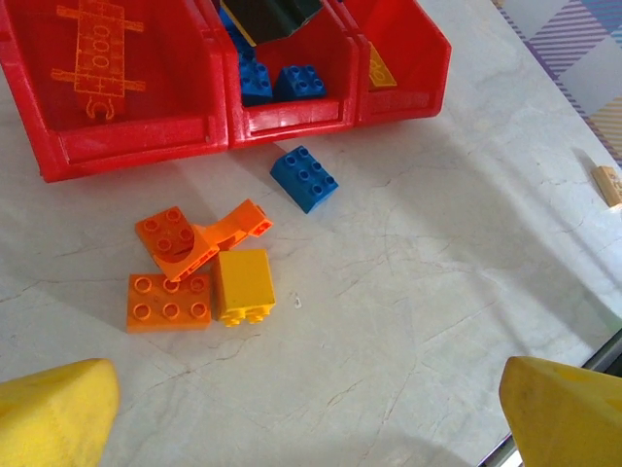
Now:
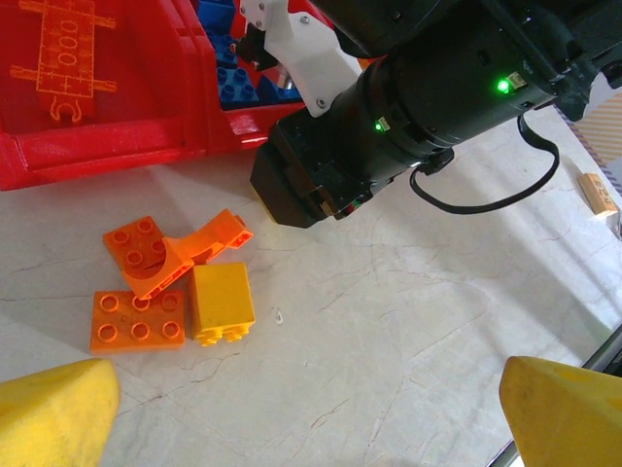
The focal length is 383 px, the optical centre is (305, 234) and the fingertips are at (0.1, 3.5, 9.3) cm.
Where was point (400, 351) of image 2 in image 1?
[413, 336]
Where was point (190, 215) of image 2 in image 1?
[215, 205]
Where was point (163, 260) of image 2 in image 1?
[190, 247]
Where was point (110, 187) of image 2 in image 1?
[141, 179]
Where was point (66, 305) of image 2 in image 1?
[104, 287]
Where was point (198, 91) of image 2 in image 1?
[221, 89]
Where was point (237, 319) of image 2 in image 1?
[259, 301]
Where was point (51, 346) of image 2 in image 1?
[91, 324]
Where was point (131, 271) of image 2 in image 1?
[162, 257]
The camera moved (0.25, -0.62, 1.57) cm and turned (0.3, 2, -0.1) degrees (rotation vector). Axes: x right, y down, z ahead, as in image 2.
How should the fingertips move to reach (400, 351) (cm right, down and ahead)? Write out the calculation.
Same point in image 1: (413, 336)
Lens distortion: small
With the camera's turn undone = (413, 336) rotated by (-0.3, -2, 0.1) degrees = (399, 337)
Shift in y = 337 - 351 = -14 px
Pixels from centre = 337 - 234 = 103 px
Depth = (focal length × move down - pixels from centre × move ahead) / shift = (383 × (-0.62) - 103 × 1.57) / (-14) = (-237.46 - 161.71) / (-14) = -399.17 / (-14) = 28.5 cm
Right of the camera = (x - centre x) × depth / focal length = (400 - 305) × 28.5 / 383 = 7.1 cm
Down from the camera = (y - centre y) × depth / focal length = (351 - 234) × 28.5 / 383 = 8.7 cm
From the fingertips = (right, down, depth) - fingertips = (7.1, 8.7, 28.5) - (0.1, 3.5, 9.3) = (7.0, 5.2, 19.2) cm
Between the fingers? no
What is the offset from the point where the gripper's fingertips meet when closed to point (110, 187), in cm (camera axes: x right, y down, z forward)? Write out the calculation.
Same point in image 1: (141, 179)
Lens distortion: small
With the camera's turn undone = (141, 179) rotated by (-0.3, -2, 0.1) degrees = (125, 180)
Shift in x = 125 - 110 = 15 px
Pixels from centre = 125 - 305 = -180 px
Depth = (focal length × move right - pixels from centre × move ahead) / shift = (383 × 0.25 - (-180) × 1.57) / 15 = (95.75 - (-282.6)) / 15 = 378.35 / 15 = 25.2 cm
Right of the camera ≈ -12.9 cm
Down from the camera ≈ -3.2 cm
From the fingertips = (right, down, depth) - fingertips = (-12.9, -3.2, 25.2) - (0.1, 3.5, 9.3) = (-13.0, -6.7, 15.9) cm
Between the fingers? no
